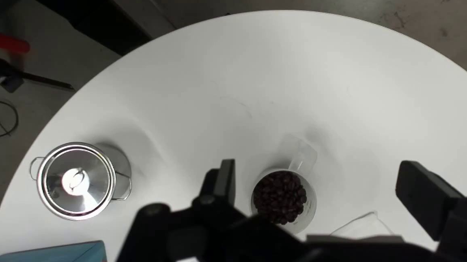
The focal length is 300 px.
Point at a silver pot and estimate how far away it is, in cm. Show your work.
Pixel: (81, 167)
Edges: (67, 143), (99, 212)
Size in the image = sqrt((99 - 67)^2 + (212 - 143)^2) = 76 px
True size ≈ 9.8 cm
Distance from the camera = focal length * true size / size in the image = 300 * 9.8 / 76 = 38.7 cm
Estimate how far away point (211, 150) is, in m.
0.45
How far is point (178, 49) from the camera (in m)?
0.45
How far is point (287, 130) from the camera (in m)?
0.46
